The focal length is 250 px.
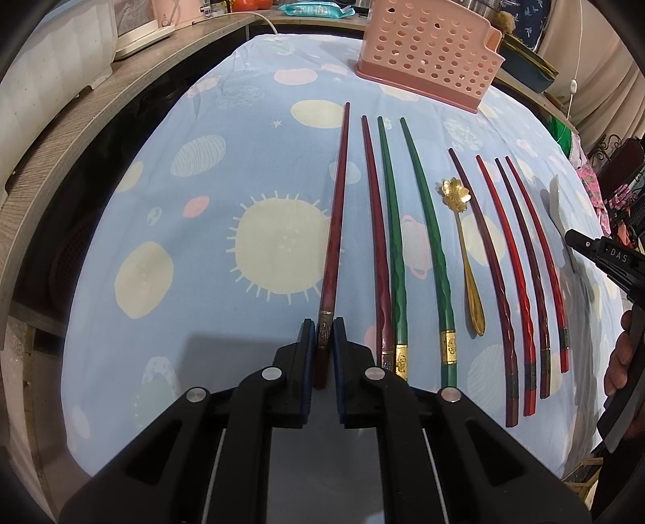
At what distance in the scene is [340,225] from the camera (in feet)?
0.49

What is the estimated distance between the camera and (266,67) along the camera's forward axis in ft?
0.78

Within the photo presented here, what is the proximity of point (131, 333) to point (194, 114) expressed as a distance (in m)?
0.20

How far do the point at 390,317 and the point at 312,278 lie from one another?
0.05 meters

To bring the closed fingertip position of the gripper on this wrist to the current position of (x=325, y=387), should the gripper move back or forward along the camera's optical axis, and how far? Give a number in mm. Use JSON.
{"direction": "back", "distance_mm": 20}

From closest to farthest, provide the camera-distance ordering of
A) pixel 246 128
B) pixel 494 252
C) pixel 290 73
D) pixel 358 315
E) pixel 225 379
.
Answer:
1. pixel 225 379
2. pixel 358 315
3. pixel 494 252
4. pixel 246 128
5. pixel 290 73

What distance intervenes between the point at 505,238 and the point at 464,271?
0.210ft

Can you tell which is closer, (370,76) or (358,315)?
(358,315)

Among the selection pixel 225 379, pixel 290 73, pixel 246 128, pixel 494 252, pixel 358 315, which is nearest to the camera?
pixel 225 379

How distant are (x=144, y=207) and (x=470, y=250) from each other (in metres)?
0.23

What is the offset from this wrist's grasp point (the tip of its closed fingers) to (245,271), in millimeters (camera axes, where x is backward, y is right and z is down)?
(-1, -42, -30)

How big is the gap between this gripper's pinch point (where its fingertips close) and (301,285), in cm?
2.5

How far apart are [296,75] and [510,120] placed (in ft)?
1.17

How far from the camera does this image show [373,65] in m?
0.23

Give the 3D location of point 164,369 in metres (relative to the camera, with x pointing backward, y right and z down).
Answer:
(-0.104, -0.085, 0.058)

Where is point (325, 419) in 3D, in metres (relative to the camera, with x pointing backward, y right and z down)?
(-0.104, 0.001, 0.077)

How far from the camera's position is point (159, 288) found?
121 mm

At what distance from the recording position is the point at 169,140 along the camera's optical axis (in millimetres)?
172

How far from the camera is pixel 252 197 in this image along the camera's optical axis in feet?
0.50

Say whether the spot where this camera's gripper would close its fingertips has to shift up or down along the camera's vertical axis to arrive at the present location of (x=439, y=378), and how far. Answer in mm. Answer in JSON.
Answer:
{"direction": "down", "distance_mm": 31}

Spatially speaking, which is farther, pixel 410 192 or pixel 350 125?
pixel 350 125

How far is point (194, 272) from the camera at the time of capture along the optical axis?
128mm

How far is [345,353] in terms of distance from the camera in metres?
0.09

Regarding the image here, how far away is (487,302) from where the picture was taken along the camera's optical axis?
0.14 m

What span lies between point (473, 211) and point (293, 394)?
18.4cm

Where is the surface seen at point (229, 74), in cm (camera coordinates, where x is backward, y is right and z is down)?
(-22.6, -11.5, -23.0)
